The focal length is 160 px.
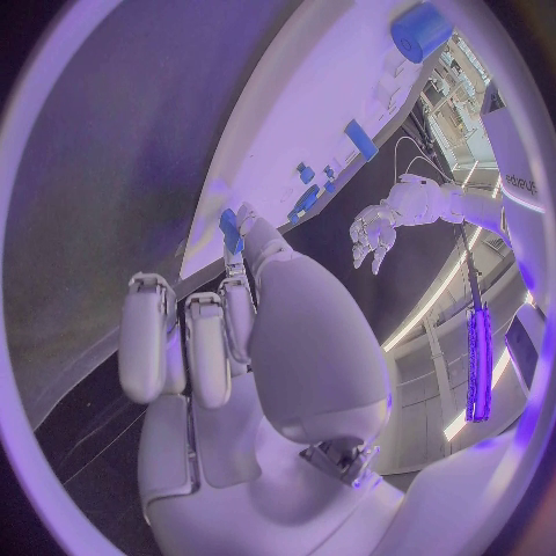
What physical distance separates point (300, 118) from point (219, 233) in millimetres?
112

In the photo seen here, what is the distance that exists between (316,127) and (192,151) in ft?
0.285

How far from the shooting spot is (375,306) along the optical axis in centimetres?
102.7

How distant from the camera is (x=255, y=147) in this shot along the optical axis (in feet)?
0.243

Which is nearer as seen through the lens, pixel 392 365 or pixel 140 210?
pixel 140 210

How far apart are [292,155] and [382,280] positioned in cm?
117.2

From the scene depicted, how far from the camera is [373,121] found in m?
0.170

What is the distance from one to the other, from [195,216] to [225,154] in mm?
48

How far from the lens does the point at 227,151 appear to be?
0.246ft

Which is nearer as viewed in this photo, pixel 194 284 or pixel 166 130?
pixel 166 130

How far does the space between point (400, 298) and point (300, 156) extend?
1287mm

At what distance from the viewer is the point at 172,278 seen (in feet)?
0.482

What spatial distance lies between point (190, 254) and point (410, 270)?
1331 millimetres

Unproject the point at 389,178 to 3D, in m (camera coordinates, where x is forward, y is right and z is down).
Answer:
(0.626, 0.621, -0.418)

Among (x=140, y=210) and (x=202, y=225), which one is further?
(x=202, y=225)

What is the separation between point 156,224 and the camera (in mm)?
82

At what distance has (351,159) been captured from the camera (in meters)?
0.279

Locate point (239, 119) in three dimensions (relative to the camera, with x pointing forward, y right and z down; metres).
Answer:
(0.064, -0.017, -0.065)

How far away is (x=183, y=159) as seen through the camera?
6.5 cm

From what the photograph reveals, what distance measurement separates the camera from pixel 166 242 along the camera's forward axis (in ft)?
0.337

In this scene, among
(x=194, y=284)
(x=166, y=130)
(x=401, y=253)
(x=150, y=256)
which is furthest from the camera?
(x=401, y=253)

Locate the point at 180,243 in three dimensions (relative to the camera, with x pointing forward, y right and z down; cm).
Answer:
(11.8, -7.9, -2.3)

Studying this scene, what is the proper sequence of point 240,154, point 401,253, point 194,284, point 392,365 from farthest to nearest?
point 392,365 → point 401,253 → point 194,284 → point 240,154
